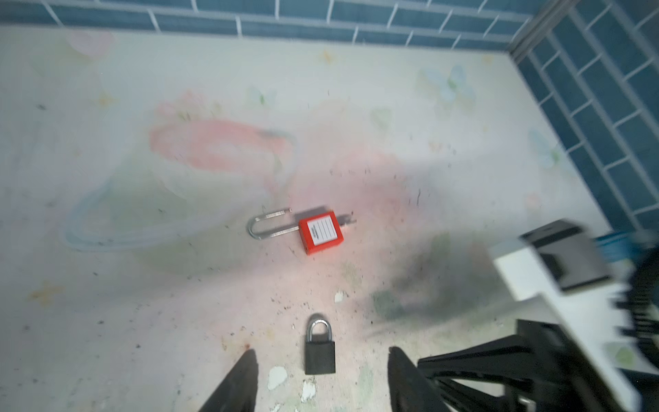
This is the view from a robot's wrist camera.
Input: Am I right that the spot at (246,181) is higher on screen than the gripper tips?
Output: Yes
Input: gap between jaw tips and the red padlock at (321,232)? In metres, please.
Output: Approx. 0.185 m
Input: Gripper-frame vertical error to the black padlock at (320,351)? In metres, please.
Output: Down by 0.131 m
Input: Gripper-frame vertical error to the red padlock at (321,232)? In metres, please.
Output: Down by 0.044 m
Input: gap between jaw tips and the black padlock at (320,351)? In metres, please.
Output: Approx. 0.164 m
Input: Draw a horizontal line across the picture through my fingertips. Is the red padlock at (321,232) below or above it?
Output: Above
